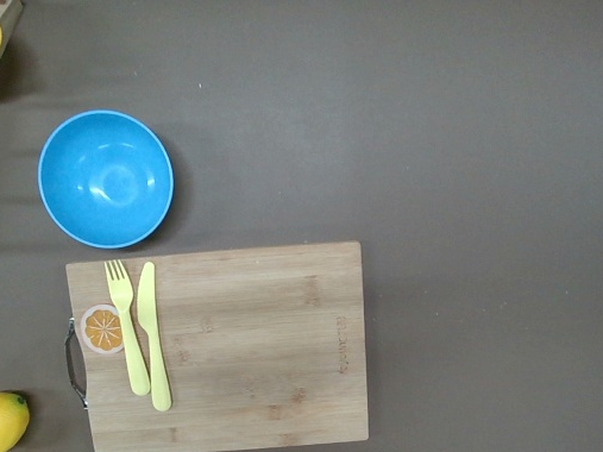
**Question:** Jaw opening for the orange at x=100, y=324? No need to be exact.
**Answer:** About 2 in.

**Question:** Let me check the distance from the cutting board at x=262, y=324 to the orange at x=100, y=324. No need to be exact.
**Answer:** About 7 in.

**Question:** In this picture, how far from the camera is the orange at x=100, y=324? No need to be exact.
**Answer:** About 20 in.

